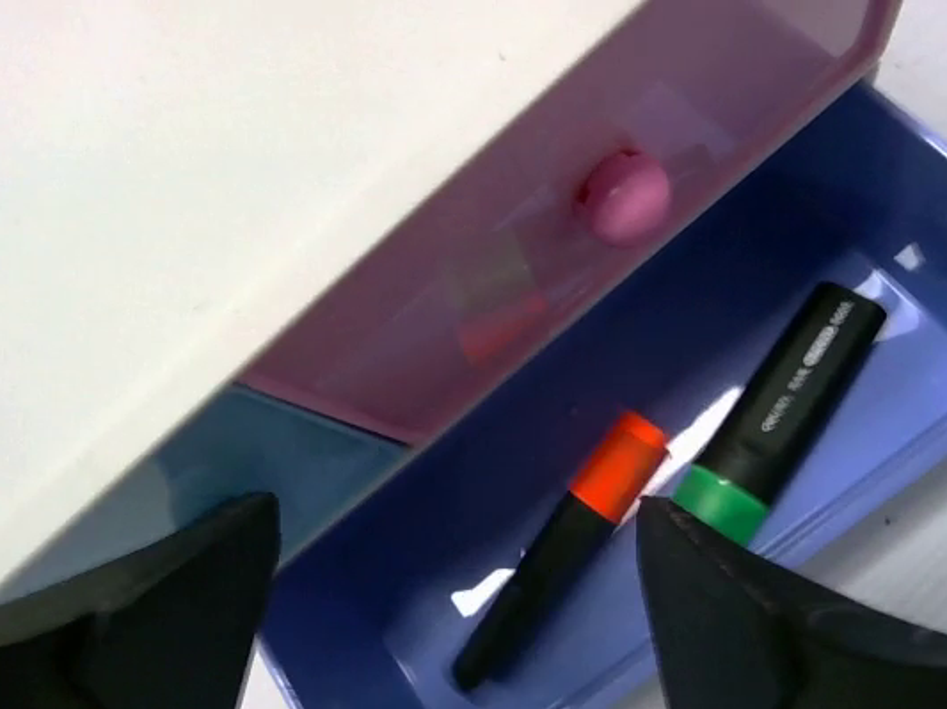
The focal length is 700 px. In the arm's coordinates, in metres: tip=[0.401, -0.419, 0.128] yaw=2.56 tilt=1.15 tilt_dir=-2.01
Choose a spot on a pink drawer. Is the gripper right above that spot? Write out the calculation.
Pink drawer: pixel (510, 267)
Going straight down, the gripper lands at: (550, 545)
Gap right in the picture ≈ 0.016 m (as if seen from straight overhead; perspective puts the point's pixel left of the landing spot)
Gap up in the picture ≈ 0.050 m
Picture right, in the arm's axes = (cos(yaw), sin(yaw)) = (cos(2.56), sin(2.56)) = (-0.836, 0.549)
Picture up, in the arm's axes = (-sin(yaw), cos(yaw)) = (-0.549, -0.836)
Move = gap right * picture right + gap up * picture up = 0.016 * (-0.836, 0.549) + 0.050 * (-0.549, -0.836) = (-0.041, -0.033) m
New position = tip + move = (0.401, -0.419) + (-0.041, -0.033) = (0.360, -0.452) m
Distance to move = sqrt((-0.041)^2 + (-0.033)^2) = 0.053 m
Lined up (within 0.02 m)? 0.053 >= 0.02, so no
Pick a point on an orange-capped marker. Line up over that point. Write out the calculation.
Orange-capped marker: pixel (564, 553)
Going straight down, the gripper lands at: (550, 545)
Gap right in the picture ≈ 0.005 m
Gap up in the picture ≈ -0.002 m
Picture right, in the arm's axes = (cos(yaw), sin(yaw)) = (cos(2.56), sin(2.56)) = (-0.836, 0.549)
Picture up, in the arm's axes = (-sin(yaw), cos(yaw)) = (-0.549, -0.836)
Move = gap right * picture right + gap up * picture up = 0.005 * (-0.836, 0.549) + (-0.002) * (-0.549, -0.836) = (-0.003, 0.004) m
New position = tip + move = (0.401, -0.419) + (-0.003, 0.004) = (0.398, -0.415) m
Distance to move = sqrt((-0.003)^2 + 0.004^2) = 0.005 m
Lined up before the move (within 0.02 m)? 0.005 < 0.02, so yes
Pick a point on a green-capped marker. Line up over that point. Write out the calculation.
Green-capped marker: pixel (777, 418)
Going straight down, the gripper lands at: (550, 545)
Gap right in the picture ≈ 0.075 m
Gap up in the picture ≈ 0.037 m
Picture right, in the arm's axes = (cos(yaw), sin(yaw)) = (cos(2.56), sin(2.56)) = (-0.836, 0.549)
Picture up, in the arm's axes = (-sin(yaw), cos(yaw)) = (-0.549, -0.836)
Move = gap right * picture right + gap up * picture up = 0.075 * (-0.836, 0.549) + 0.037 * (-0.549, -0.836) = (-0.083, 0.010) m
New position = tip + move = (0.401, -0.419) + (-0.083, 0.010) = (0.318, -0.409) m
Distance to move = sqrt((-0.083)^2 + 0.010^2) = 0.084 m
Lined up before the move (within 0.02 m)? 0.084 >= 0.02, so no
